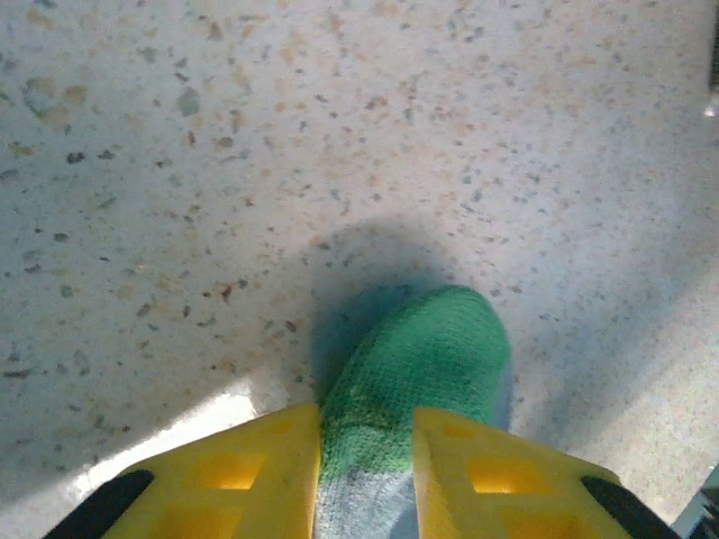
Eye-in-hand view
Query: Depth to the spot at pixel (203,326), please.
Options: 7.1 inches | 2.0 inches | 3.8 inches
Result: 3.8 inches
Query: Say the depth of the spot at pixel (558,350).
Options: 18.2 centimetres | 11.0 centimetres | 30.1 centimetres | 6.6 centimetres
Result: 18.2 centimetres
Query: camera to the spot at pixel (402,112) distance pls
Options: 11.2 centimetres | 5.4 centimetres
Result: 11.2 centimetres
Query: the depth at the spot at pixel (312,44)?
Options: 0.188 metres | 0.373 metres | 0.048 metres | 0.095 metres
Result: 0.095 metres
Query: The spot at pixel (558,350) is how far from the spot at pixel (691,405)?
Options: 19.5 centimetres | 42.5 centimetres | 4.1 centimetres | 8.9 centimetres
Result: 19.5 centimetres
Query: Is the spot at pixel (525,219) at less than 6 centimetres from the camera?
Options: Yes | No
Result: No
